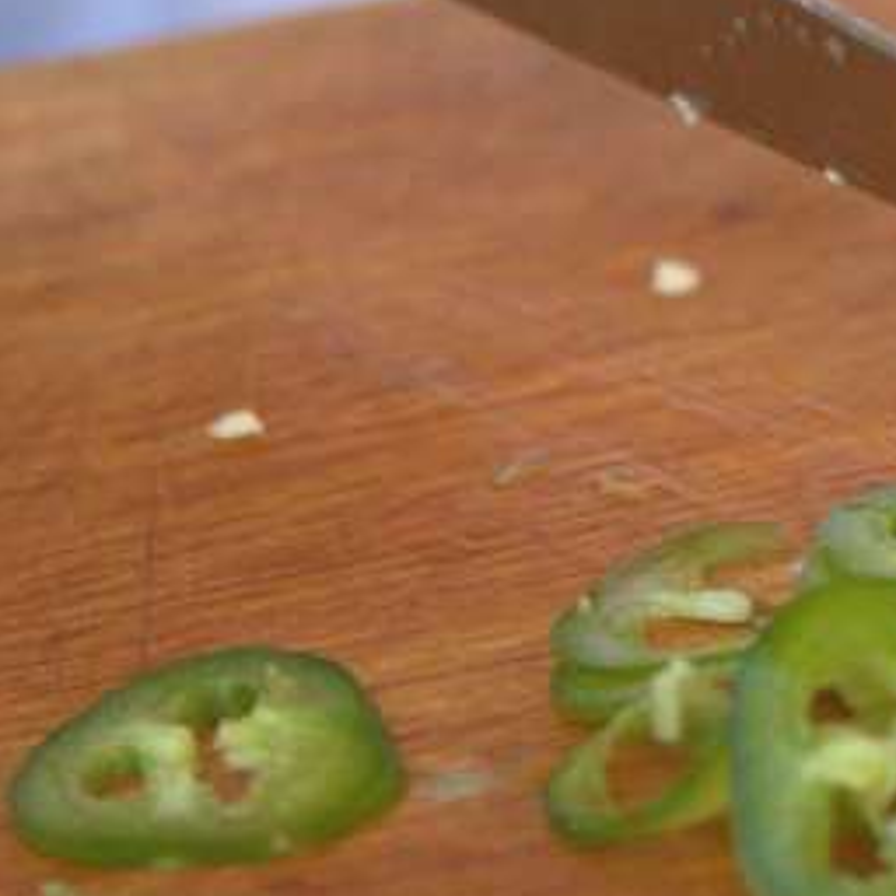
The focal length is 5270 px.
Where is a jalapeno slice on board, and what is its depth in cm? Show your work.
Pixel: (211, 764)
Edge pixels: (8, 803), (390, 736)
Span in the image = √((390 - 8)² + (803 - 736)²) = 388 px
Actual span ≈ 2.8 cm
Distance from the camera = focal length × actual span / span in the image = 5270 × 2.8 / 388 = 38.0 cm
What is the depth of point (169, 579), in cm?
41.4
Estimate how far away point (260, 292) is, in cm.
45.2
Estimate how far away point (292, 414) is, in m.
0.433
